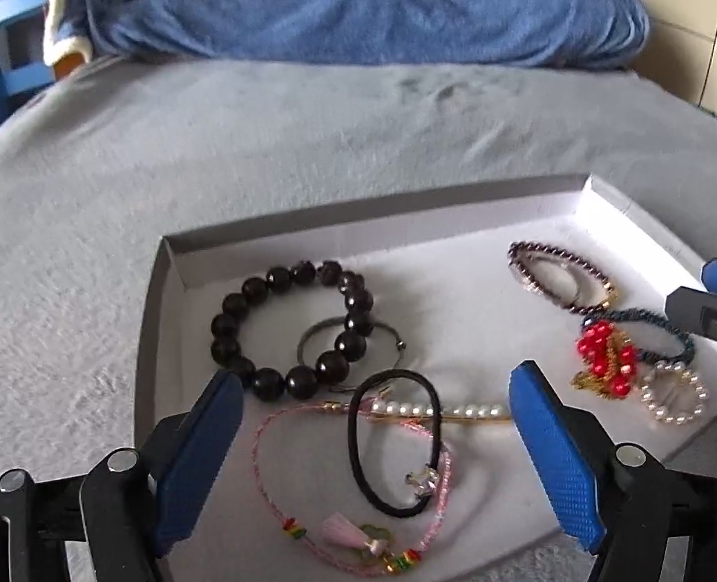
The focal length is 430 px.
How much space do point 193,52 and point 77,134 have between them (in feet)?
1.330

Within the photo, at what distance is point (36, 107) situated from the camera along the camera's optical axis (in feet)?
1.429

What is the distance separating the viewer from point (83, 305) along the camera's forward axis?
21.7 cm

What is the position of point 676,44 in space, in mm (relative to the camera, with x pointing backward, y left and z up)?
(-1045, -1177, 897)

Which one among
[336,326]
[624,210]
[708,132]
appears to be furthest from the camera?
[708,132]

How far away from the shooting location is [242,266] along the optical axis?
0.764 ft

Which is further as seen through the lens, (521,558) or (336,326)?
(336,326)

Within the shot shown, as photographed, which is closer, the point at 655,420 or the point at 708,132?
the point at 655,420

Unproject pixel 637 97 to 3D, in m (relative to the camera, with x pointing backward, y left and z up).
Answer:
(-0.647, -0.552, 0.378)

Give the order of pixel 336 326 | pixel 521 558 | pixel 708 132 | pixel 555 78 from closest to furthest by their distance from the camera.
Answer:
1. pixel 521 558
2. pixel 336 326
3. pixel 708 132
4. pixel 555 78

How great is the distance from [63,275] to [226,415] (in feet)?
0.709

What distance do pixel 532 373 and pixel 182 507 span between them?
0.087m

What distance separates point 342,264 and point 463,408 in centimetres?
11.3

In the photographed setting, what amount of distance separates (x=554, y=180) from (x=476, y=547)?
0.237 metres

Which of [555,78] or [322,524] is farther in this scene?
[555,78]

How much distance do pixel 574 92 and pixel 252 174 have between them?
586 mm

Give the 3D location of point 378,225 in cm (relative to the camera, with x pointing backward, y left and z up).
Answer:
(-24.6, -1.2, 3.8)

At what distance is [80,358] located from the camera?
0.619 feet

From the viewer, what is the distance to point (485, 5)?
736mm

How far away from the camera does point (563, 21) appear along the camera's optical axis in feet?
2.266

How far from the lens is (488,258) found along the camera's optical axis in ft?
0.824

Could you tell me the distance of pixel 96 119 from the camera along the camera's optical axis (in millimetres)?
458

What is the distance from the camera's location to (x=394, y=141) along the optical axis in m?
0.393
